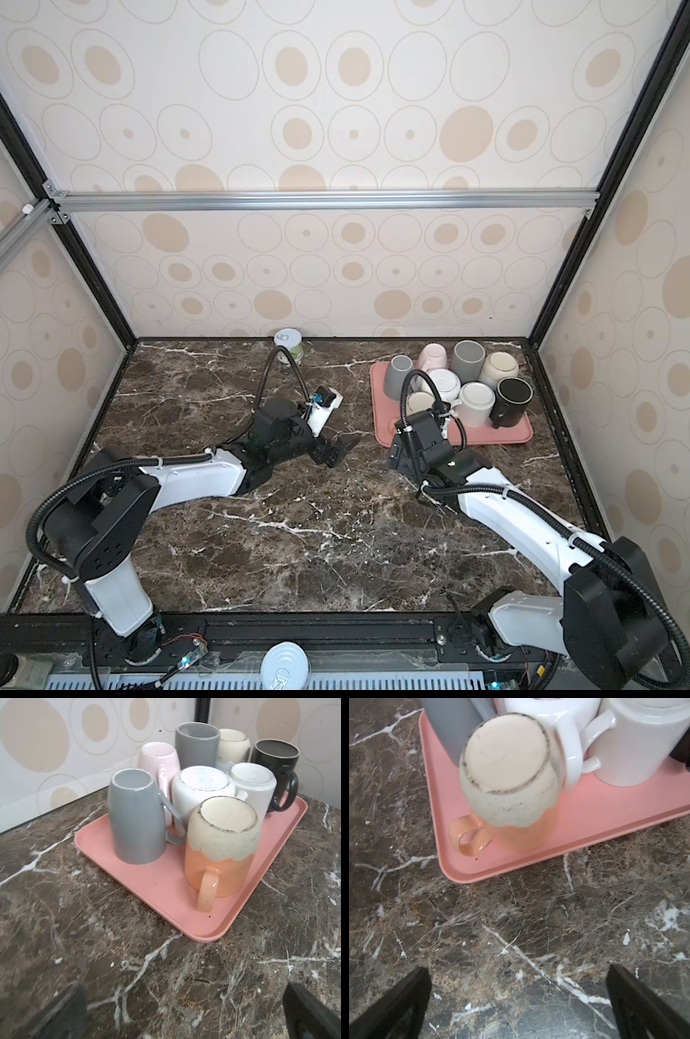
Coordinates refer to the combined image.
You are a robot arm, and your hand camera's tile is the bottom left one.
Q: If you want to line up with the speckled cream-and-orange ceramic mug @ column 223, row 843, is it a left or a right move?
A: To line up with the speckled cream-and-orange ceramic mug @ column 223, row 843, the gripper must shift right.
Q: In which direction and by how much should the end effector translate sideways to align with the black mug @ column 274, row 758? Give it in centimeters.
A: The left/right displacement of the black mug @ column 274, row 758 relative to the tool tip is 15cm right.
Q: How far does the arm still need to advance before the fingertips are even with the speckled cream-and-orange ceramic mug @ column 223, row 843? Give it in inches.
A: Measured along the approach axis, the fingertips are short of the speckled cream-and-orange ceramic mug @ column 223, row 843 by 6in.
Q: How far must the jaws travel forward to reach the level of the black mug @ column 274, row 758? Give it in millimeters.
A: Only counting the approach direction, the black mug @ column 274, row 758 is forward of the fingertip plane by 329mm.
